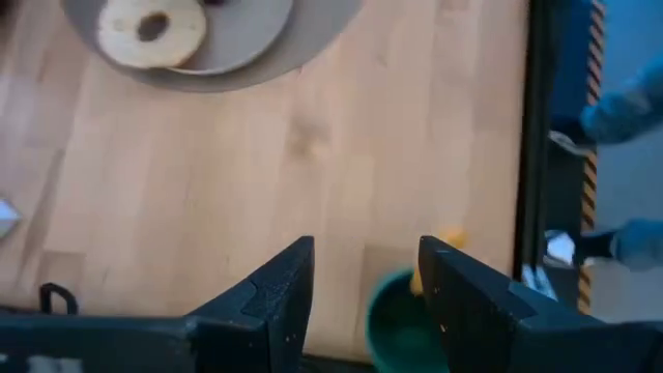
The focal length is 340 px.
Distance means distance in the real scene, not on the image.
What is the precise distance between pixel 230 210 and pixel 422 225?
0.634 ft

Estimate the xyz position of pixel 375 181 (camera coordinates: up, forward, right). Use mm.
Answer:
(8, 341, 41)

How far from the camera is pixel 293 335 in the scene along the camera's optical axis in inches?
3.04

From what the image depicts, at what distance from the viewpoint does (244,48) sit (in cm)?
34.8

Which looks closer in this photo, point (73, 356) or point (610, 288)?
point (73, 356)

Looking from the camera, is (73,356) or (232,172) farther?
(232,172)

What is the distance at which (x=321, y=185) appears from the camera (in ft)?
1.119

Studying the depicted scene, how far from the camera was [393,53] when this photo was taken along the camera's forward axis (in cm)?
35.6

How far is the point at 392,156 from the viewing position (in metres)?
0.344

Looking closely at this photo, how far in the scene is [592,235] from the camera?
327mm

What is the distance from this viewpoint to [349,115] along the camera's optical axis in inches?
13.75

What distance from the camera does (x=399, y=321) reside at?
0.809 ft

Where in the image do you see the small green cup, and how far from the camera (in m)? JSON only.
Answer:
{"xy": [399, 328], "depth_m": 0.244}

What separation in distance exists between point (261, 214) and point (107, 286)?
170 mm

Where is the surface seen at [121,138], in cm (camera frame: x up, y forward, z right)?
(5.5, 35.1, -22.5)

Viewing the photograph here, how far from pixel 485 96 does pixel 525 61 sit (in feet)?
0.199

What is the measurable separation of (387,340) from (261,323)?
8.09 inches
